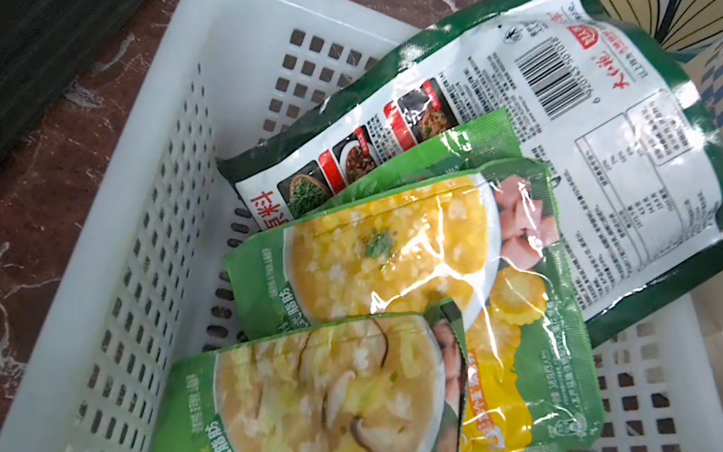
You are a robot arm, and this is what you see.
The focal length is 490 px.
What's the camera's distance to pixel [406, 159]?
Answer: About 0.232 metres.
What's the camera's distance to pixel [25, 362]?
Answer: About 0.219 metres.
What's the camera's distance to pixel [520, 63]?
Answer: About 0.232 metres.
What's the camera's distance to pixel [504, 185]?
Answer: About 0.214 metres.
What's the camera's distance to pixel [114, 280]?
Answer: About 0.153 metres.
